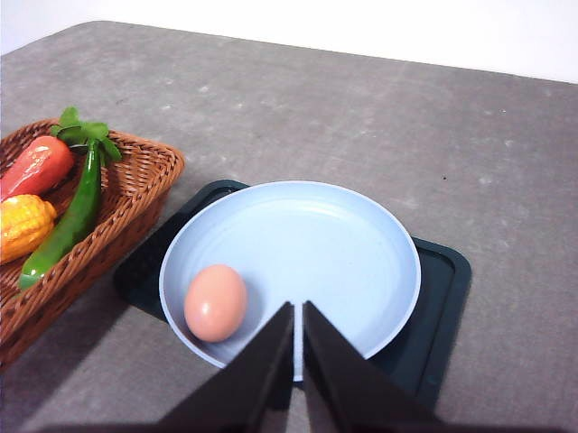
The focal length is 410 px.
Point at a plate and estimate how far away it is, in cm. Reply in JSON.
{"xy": [303, 241], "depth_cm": 36.3}
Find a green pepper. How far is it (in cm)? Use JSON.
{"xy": [77, 223], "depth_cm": 34.7}
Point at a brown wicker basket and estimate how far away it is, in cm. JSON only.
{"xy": [131, 214], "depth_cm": 31.9}
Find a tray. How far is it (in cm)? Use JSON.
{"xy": [414, 360], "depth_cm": 28.4}
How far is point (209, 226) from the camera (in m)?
0.360
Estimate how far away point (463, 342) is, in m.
0.298
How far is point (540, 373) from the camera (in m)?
0.278
